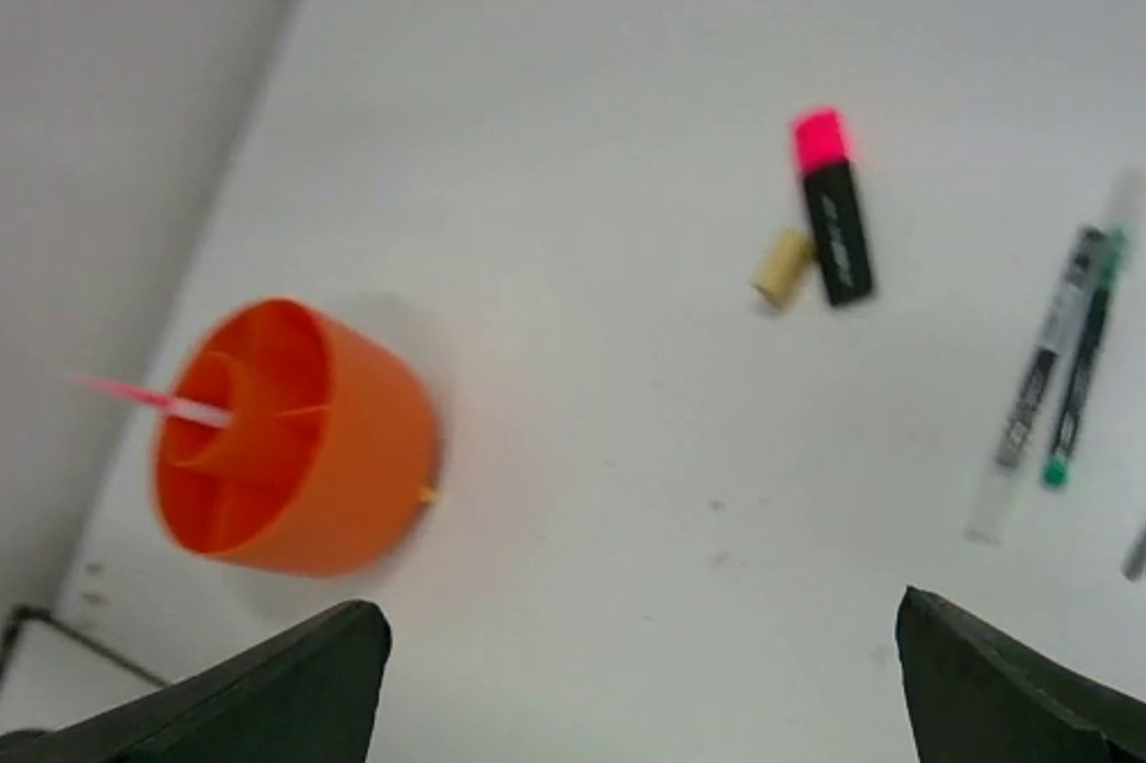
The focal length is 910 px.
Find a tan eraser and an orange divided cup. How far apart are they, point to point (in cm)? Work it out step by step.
Tan eraser: pixel (781, 275), depth ≈ 43.8 cm
Orange divided cup: pixel (313, 480), depth ≈ 45.6 cm
Difference in the image plane ≈ 25.5 cm
Depth difference = 45.6 - 43.8 = 1.8 cm
Straight-line distance = √(difference in the image plane² + depth difference²) = √(25.5² + 1.8²) = 25.6 cm
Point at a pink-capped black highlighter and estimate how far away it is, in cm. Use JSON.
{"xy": [827, 174], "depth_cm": 44.6}
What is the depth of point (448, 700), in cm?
48.9
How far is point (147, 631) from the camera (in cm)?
62.9
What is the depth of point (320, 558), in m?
0.497
